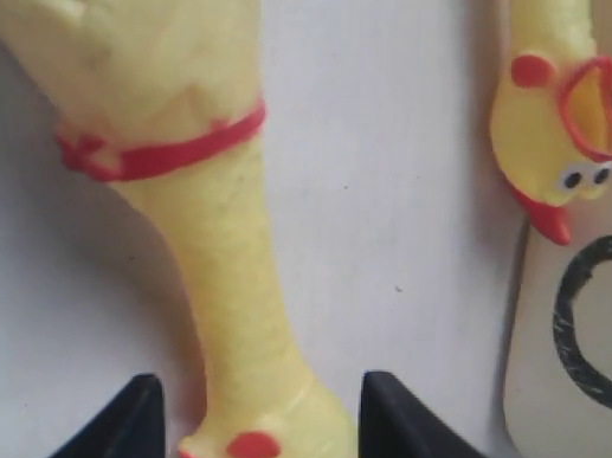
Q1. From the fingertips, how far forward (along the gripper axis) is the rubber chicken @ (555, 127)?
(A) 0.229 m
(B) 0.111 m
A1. B

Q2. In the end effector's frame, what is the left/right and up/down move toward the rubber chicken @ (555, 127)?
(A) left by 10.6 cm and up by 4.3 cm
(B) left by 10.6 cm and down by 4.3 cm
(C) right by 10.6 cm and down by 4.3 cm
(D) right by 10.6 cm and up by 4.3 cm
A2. D

